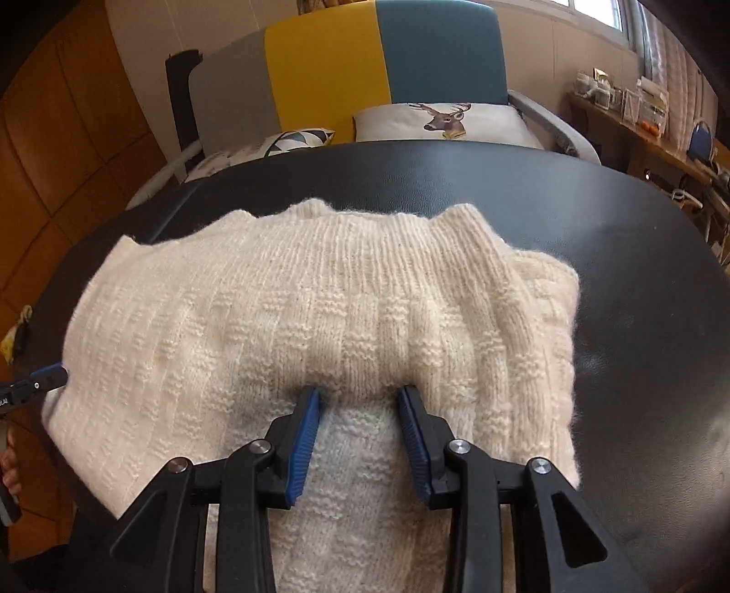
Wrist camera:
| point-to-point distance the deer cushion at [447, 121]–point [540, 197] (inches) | 17.2 |
